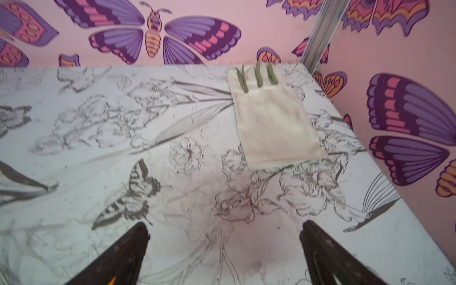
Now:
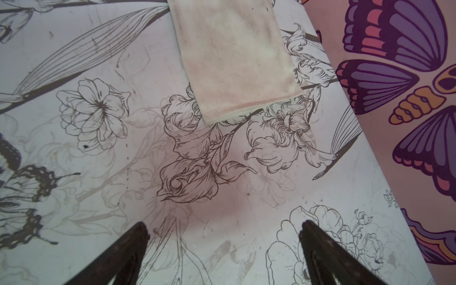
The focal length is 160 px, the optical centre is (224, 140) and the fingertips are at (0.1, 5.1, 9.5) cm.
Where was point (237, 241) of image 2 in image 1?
[267, 265]
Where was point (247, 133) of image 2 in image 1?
[280, 181]
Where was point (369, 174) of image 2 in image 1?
[418, 244]
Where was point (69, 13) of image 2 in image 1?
[183, 106]
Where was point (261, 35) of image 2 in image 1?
[292, 117]
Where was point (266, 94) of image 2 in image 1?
[295, 154]
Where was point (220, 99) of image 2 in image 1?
[260, 154]
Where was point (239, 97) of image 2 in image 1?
[274, 154]
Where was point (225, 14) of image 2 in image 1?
[267, 105]
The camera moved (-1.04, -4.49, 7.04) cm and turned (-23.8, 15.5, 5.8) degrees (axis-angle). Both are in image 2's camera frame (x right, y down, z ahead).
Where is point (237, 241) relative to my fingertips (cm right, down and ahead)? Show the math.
Match in image 1: (267, 265)
Lens distortion: small
With the camera's turn undone = (267, 265) rotated by (23.8, -15.5, -5.8) degrees = (225, 176)
Disparity in y = 176 - 241 = -65 px
Pixels from centre = 176 - 140 = 36 px
Depth = (focal length · move down - pixels from centre · move ahead) / disparity = (160 · (-4.49) - 36 · 7.04) / (-65) = (-718.4 - 253.44) / (-65) = -971.84 / (-65) = 15.0 cm
Right of the camera ≈ 1.2 cm
Down from the camera ≈ 8.9 cm
From the fingertips = (right, down, depth) - fingertips = (1.2, 8.9, 15.0) - (0.1, 5.1, 9.5) = (1.1, 3.8, 5.5) cm
Would the fingertips close on that exact spot? no
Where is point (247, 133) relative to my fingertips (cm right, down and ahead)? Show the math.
Match in image 1: (280, 181)
Lens distortion: small, but non-square pixels can throw off triangulation
Depth ≈ 17.9 cm
Right of the camera = (x - centre x) · depth / focal length = (247 - 224) · 17.9 / 160 = 2.6 cm
Down from the camera = (y - centre y) · depth / focal length = (133 - 140) · 17.9 / 160 = -0.8 cm
From the fingertips = (right, down, depth) - fingertips = (2.6, -0.8, 17.9) - (0.1, 5.1, 9.5) = (2.5, -5.9, 8.4) cm
Would the fingertips close on that exact spot? no
